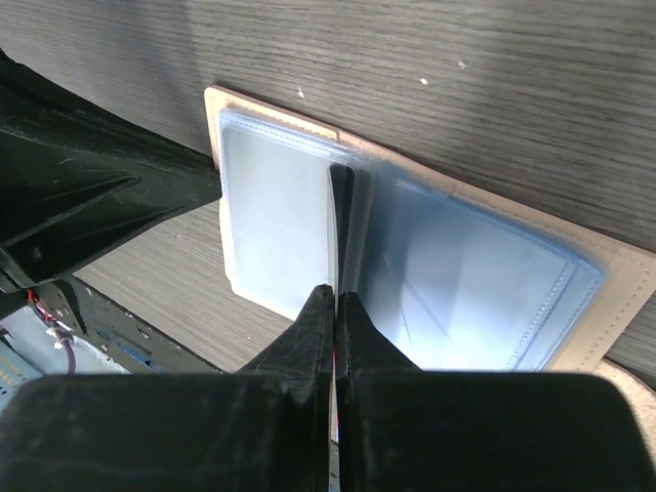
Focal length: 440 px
<question>If you measured straight from pixel [601, 299] to pixel [34, 341] with a ruler, what would you get?</question>
<answer>30 inches</answer>
<question>Looking at this photo, what's the depth of pixel [206, 305]?</question>
<answer>11 inches</answer>
<question>what is distance of pixel [601, 299] to the camera</question>
<answer>5 inches</answer>
<question>What's the range from the camera to pixel [63, 353]?</question>
<answer>23 inches</answer>
